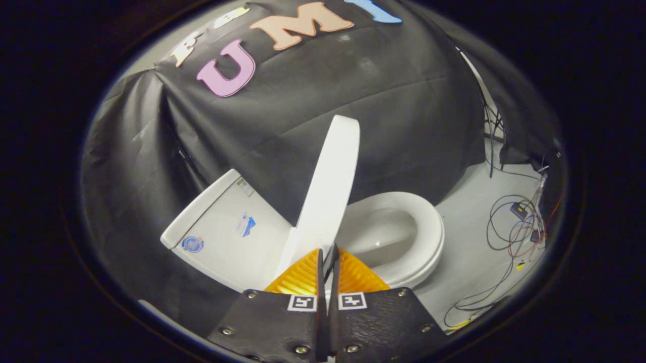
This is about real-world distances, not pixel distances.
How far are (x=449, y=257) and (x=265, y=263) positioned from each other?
755 millimetres

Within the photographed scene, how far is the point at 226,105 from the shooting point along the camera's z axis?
57.3 cm

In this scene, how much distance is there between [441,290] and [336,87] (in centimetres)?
102.9

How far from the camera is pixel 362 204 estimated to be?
0.44 metres

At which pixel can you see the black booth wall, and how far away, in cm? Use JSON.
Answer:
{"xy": [303, 116], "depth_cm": 59.5}

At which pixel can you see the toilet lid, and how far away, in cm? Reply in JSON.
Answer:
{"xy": [328, 187], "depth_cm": 14.0}

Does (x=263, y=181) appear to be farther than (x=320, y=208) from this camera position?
Yes

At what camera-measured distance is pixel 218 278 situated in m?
0.27

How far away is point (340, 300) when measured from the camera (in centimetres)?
6.5

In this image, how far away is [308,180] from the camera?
2.480ft

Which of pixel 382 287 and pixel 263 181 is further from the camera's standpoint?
pixel 263 181

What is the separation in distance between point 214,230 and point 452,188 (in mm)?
1149

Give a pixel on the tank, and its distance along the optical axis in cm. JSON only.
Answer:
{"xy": [222, 227], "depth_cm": 33.3}

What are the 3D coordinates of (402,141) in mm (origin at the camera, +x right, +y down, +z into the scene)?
(313, -218, 609)

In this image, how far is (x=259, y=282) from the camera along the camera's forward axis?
34.1 centimetres

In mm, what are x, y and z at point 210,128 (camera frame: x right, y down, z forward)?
(-581, -339, 629)

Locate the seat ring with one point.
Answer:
(429, 227)

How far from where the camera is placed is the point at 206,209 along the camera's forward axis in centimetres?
31.2

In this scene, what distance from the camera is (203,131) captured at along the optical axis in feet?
2.03

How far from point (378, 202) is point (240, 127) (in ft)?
2.19

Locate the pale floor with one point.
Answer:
[470,262]

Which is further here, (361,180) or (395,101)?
(361,180)
